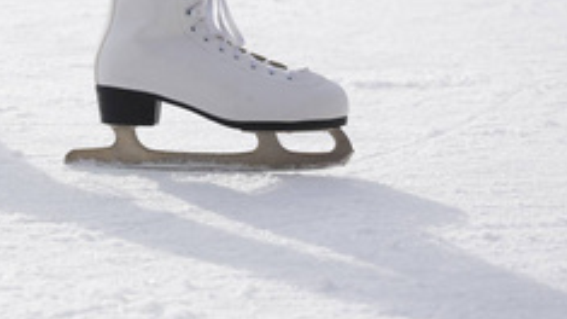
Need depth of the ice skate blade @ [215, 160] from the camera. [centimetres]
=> Roughly 234.6 cm
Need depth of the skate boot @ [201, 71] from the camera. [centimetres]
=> Roughly 232.3 cm
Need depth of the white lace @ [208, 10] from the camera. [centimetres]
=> Roughly 233.6 cm
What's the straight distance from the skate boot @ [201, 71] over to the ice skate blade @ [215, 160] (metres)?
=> Roughly 0.092 m
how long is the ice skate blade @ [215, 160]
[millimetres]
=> Roughly 281 mm
